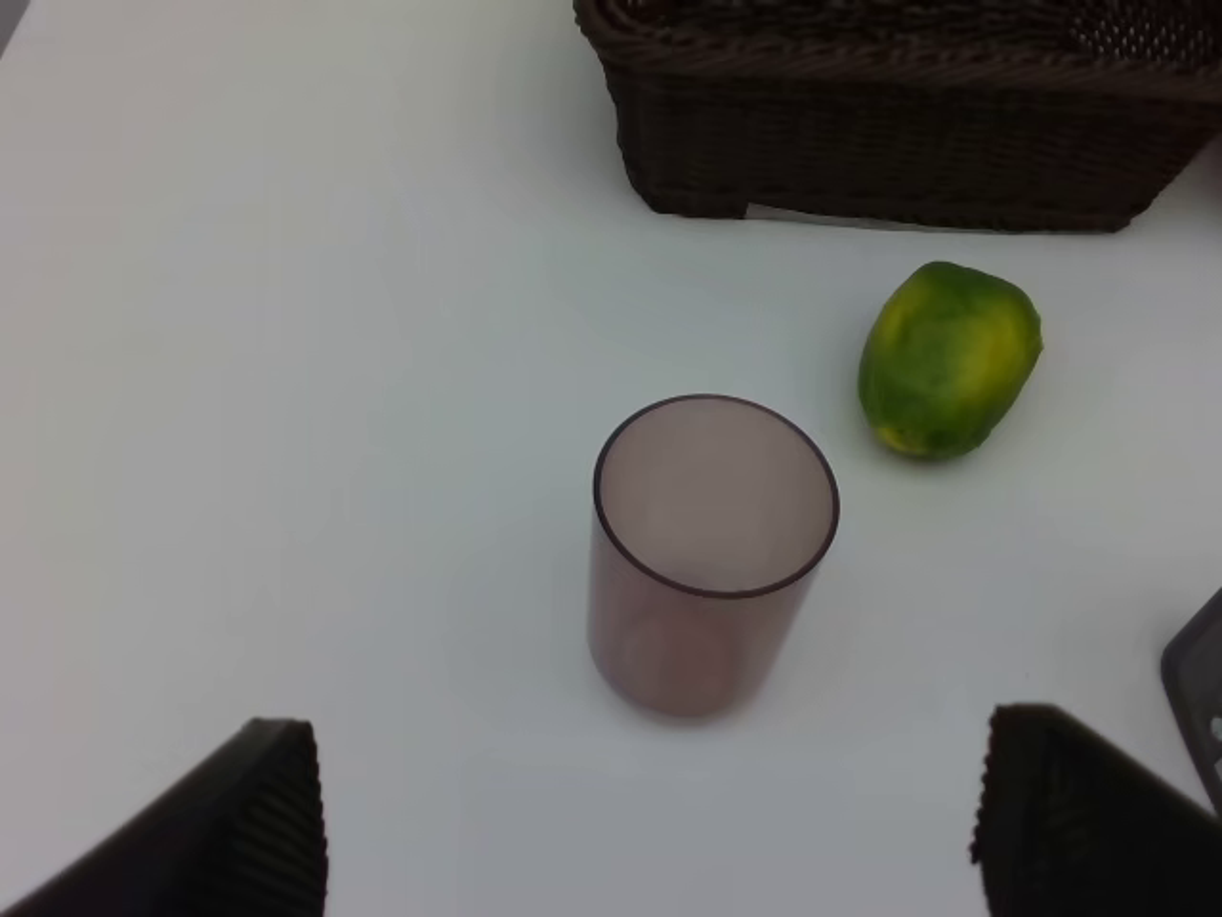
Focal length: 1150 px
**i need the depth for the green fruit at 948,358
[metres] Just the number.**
0.428

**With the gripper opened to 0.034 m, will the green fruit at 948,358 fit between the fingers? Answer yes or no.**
no

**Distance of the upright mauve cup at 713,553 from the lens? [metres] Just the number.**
0.386

